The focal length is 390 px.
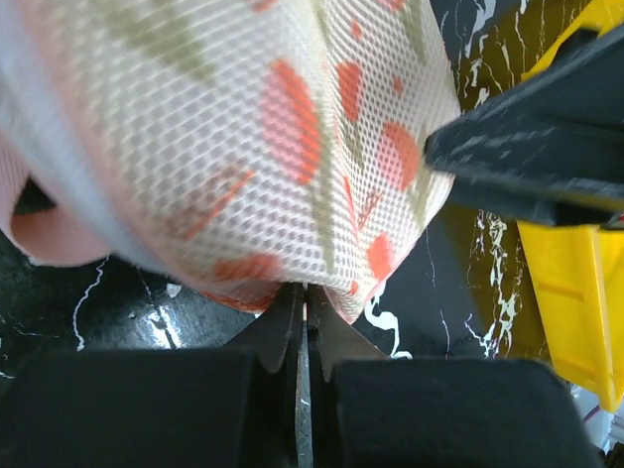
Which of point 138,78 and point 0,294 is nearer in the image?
point 138,78

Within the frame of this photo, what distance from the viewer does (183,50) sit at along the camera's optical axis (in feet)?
0.317

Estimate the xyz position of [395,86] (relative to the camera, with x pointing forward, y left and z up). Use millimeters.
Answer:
(171, -37, 65)

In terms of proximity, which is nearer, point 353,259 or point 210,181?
point 210,181

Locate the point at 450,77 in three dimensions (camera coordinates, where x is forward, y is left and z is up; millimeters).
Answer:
(193, -70, 78)

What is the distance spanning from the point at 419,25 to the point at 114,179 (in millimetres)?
148

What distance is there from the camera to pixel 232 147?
0.102m

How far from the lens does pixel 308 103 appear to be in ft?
0.370

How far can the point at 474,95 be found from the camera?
260mm

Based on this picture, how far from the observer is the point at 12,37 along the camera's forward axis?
0.080m

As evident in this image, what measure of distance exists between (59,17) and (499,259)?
1.066 feet

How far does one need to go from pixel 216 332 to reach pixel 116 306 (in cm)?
4.6

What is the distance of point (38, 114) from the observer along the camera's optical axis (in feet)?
0.276

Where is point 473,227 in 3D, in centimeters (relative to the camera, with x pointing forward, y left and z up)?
(28.8, -12.1, 0.5)

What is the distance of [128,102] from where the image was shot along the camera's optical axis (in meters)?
0.090

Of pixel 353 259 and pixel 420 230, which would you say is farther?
pixel 420 230

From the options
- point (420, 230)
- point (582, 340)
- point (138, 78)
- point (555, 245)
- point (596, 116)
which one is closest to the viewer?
point (138, 78)

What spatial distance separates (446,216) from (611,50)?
0.501 ft

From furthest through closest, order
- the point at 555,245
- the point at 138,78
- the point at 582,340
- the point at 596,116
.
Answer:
the point at 582,340, the point at 555,245, the point at 596,116, the point at 138,78

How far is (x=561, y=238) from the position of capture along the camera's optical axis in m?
0.293

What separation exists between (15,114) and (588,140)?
15.7 centimetres

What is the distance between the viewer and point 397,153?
0.581 ft

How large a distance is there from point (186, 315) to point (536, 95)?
0.508 feet
